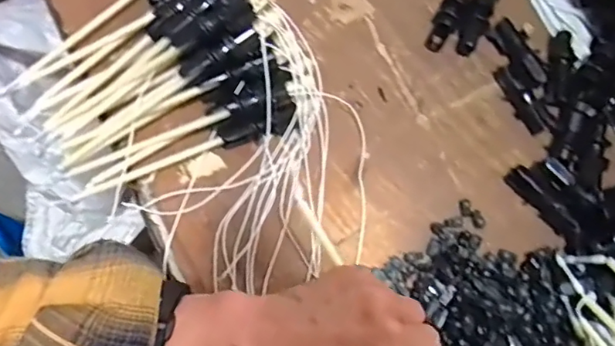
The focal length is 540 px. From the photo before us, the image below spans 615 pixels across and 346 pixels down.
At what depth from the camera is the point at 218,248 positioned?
0.426 m

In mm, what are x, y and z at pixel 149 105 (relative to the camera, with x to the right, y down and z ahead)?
(-125, -54, 431)

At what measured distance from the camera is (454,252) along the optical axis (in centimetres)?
42.9

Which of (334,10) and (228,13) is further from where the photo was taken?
(334,10)

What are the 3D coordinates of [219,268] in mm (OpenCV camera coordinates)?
(-68, 73, 417)

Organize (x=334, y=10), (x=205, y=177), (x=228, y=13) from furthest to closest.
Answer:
(x=334, y=10)
(x=205, y=177)
(x=228, y=13)

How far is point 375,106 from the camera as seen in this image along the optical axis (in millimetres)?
469

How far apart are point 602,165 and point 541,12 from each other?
0.150m

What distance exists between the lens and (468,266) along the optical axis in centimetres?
42.0

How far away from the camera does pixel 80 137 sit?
0.423m

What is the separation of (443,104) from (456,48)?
5.6 centimetres

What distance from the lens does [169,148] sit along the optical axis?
439 millimetres

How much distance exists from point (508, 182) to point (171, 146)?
28.1cm

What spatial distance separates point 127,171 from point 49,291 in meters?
0.168

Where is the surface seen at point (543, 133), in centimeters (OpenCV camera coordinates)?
(20.5, -3.4, 46.6)

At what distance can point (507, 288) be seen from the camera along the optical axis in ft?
1.360

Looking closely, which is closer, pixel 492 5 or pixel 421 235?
pixel 421 235

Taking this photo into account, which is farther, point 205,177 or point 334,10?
point 334,10

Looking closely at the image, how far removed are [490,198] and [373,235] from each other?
0.105 metres

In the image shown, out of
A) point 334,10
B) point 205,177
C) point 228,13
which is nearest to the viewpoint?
point 228,13

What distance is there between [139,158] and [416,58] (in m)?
0.254

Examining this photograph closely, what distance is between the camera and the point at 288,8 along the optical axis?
485 millimetres

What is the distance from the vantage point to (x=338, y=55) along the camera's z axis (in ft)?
1.575
